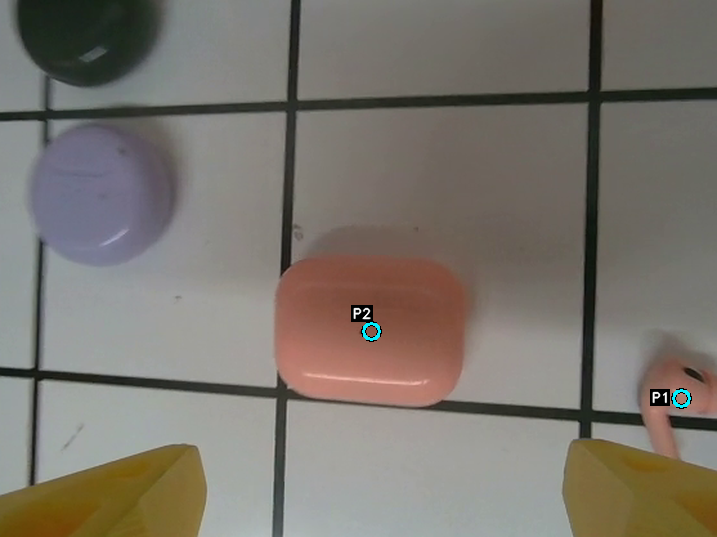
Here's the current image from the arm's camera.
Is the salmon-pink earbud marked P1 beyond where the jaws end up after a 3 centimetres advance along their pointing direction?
yes

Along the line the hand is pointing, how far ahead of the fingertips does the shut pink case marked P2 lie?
6.0 centimetres

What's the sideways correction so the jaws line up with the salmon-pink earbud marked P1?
8.5 centimetres right

